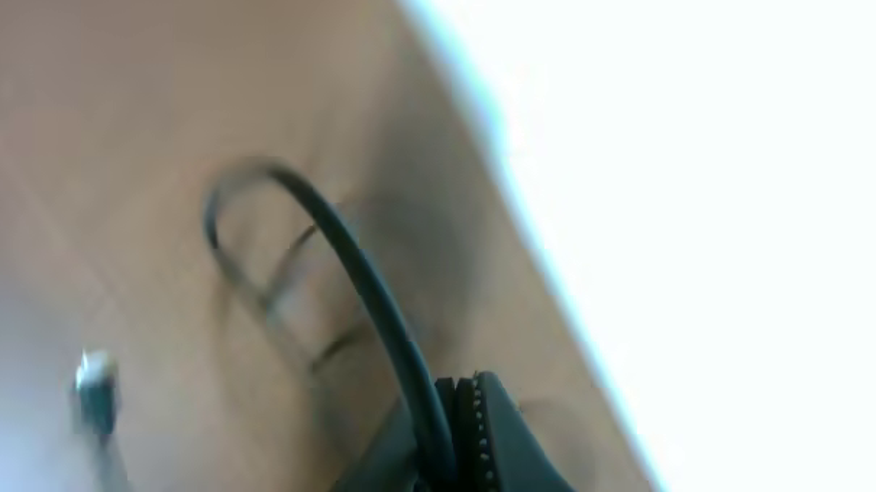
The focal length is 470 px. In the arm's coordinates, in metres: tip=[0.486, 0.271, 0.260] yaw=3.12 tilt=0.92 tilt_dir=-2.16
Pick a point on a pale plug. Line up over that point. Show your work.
Pale plug: at (94, 381)
Going straight down, the gripper lands at: (218, 373)
Error right in the picture ≈ -0.065 m
Error up in the picture ≈ -0.004 m
Picture right, in the arm's axes = (cos(yaw), sin(yaw)) = (cos(3.12), sin(3.12)) = (-1.000, 0.022)
Picture up, in the arm's axes = (-sin(yaw), cos(yaw)) = (-0.022, -1.000)
Move = error right * picture right + error up * picture up = -0.065 * (-1.000, 0.022) + (-0.004) * (-0.022, -1.000) = (0.065, 0.003) m
Target = tip + move = (0.486, 0.271) + (0.065, 0.003) = (0.551, 0.274) m
Distance to move = sqrt(0.065^2 + 0.003^2) = 0.065 m
Lined up before moving (within 0.02 m)? 0.065 >= 0.02, so no
